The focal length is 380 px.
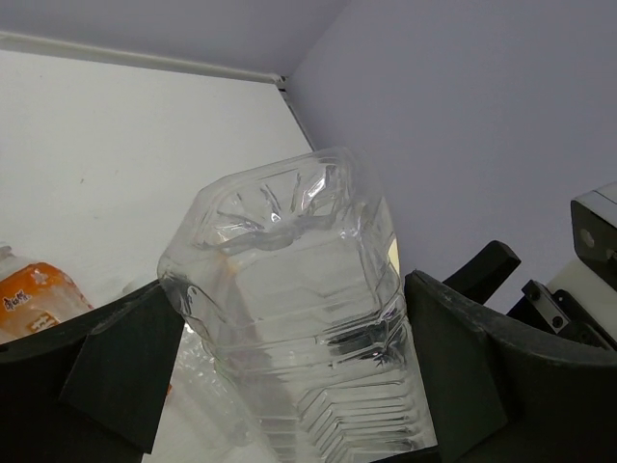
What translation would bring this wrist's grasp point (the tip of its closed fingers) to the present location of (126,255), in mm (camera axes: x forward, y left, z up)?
(292, 211, -5)

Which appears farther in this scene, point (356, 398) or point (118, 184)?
point (118, 184)

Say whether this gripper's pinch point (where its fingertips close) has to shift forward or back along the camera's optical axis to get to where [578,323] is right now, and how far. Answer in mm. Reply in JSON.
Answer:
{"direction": "forward", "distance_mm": 29}

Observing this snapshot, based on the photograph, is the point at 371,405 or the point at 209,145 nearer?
the point at 371,405

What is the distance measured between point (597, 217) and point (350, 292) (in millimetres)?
131

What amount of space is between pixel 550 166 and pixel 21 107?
72.1 centimetres

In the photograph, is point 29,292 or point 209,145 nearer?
point 29,292

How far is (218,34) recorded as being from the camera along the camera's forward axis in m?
0.648

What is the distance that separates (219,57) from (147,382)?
0.708m

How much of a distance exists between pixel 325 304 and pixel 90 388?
0.219 ft

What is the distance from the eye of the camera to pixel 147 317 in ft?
0.369

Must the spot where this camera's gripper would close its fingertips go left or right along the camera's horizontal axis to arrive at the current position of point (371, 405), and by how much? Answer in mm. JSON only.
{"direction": "right", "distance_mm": 29}

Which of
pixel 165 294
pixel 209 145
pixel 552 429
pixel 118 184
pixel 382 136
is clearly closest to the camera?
pixel 552 429

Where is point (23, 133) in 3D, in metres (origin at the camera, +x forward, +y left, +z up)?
(0.428, 0.330, 0.119)

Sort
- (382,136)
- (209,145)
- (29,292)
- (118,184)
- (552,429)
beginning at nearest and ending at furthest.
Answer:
(552,429) < (29,292) < (118,184) < (209,145) < (382,136)

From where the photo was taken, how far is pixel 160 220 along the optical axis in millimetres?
490

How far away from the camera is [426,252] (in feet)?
2.401

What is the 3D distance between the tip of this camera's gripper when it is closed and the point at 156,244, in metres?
0.373

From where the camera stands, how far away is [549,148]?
22.30 inches

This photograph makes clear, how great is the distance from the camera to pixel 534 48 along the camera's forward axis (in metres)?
0.553

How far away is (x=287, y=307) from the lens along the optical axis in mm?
121

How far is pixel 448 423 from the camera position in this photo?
10.4cm

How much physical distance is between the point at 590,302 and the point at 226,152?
0.548 m

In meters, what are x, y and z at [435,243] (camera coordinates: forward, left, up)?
(0.717, -0.236, -0.012)

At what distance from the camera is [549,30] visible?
538 millimetres

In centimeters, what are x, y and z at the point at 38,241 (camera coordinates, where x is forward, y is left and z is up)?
(38.8, 28.4, -0.5)

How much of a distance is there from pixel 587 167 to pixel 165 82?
659mm
